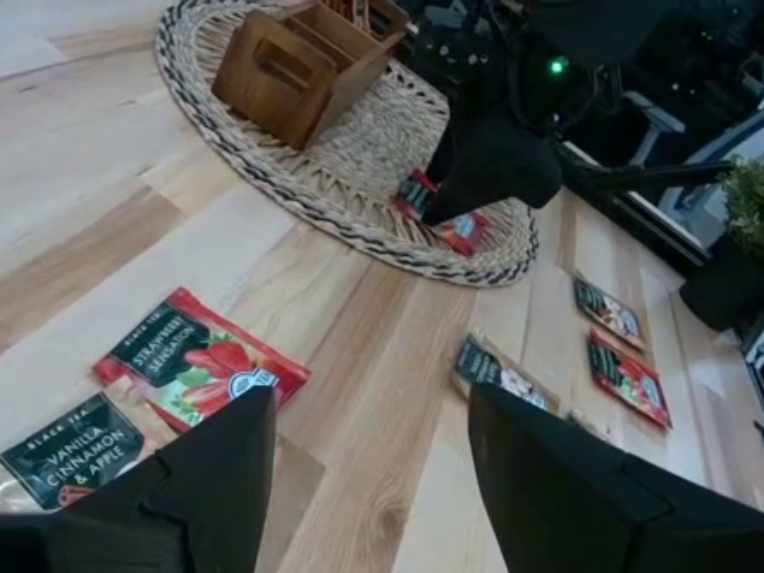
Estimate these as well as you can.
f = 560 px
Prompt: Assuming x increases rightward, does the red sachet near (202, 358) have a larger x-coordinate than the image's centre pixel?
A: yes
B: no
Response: B: no

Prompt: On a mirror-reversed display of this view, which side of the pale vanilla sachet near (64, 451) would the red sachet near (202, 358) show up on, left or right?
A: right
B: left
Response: B: left

